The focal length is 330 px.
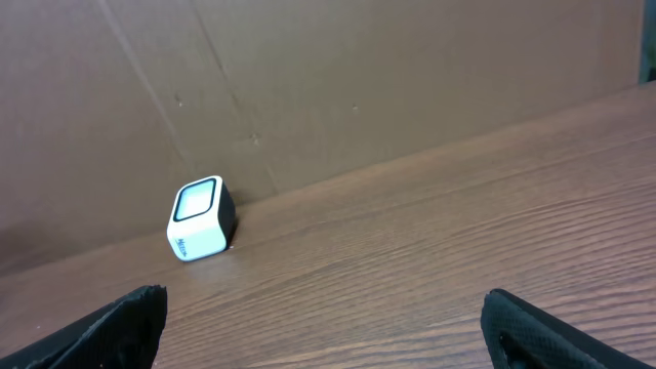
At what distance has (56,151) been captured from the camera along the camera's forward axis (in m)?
0.637

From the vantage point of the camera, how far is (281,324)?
1.140ft

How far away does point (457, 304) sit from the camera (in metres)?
0.298

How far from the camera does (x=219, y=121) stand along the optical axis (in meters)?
0.600

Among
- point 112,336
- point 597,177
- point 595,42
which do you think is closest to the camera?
point 112,336

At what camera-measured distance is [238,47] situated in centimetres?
54.5

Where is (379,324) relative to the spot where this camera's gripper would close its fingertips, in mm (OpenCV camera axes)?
(51, 96, 212)

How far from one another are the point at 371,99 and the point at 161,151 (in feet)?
1.323

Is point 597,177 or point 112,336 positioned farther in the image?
point 597,177

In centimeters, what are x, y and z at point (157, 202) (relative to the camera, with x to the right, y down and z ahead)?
(-34.3, 3.9, 67.8)

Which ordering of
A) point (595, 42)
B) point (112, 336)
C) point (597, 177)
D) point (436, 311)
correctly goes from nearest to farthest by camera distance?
point (112, 336)
point (436, 311)
point (597, 177)
point (595, 42)

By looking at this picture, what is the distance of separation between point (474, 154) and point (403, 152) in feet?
0.410

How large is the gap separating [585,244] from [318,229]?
31.3 centimetres

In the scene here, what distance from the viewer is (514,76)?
555 millimetres

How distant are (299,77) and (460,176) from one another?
305 millimetres

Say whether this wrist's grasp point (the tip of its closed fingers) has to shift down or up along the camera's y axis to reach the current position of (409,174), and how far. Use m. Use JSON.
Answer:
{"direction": "up", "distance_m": 0.049}

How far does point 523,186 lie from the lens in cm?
41.9

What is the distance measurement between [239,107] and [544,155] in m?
0.486

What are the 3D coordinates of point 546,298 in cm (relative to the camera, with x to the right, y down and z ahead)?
(18.5, 9.6, 27.4)

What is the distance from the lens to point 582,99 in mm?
568

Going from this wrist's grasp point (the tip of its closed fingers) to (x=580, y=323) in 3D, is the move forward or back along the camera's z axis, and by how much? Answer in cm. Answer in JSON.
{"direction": "forward", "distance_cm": 15.3}

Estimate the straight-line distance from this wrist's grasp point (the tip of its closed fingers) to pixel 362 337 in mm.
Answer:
234

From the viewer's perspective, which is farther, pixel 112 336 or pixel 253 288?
pixel 253 288

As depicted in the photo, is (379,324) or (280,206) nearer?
(379,324)

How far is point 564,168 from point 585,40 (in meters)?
0.261

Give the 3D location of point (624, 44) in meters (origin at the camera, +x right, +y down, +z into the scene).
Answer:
(0.482, -0.223, 0.531)

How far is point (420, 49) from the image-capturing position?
541 mm
